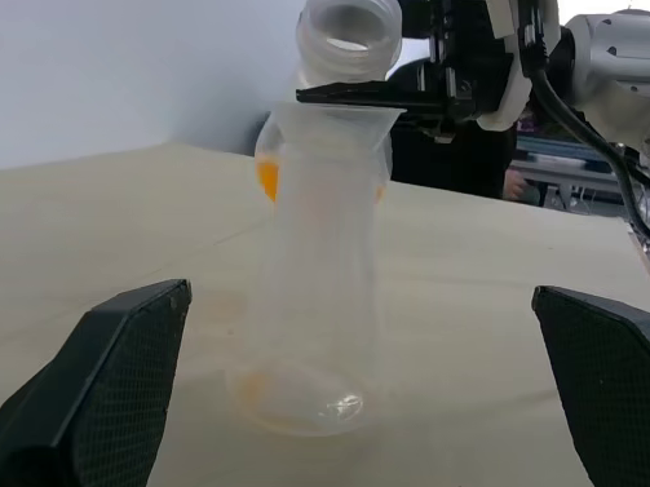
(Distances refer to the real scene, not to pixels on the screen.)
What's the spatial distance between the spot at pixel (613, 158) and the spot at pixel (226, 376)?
Around 9.0 inches.
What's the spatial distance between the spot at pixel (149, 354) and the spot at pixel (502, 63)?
Around 8.7 inches.
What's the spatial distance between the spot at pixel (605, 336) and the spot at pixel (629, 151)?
Around 10.0 inches.
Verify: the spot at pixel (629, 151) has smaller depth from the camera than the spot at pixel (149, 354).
Nope.
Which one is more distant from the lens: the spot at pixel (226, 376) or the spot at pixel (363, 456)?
The spot at pixel (226, 376).
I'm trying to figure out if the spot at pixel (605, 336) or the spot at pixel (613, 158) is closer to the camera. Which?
The spot at pixel (605, 336).
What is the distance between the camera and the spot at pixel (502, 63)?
Around 9.5 inches.
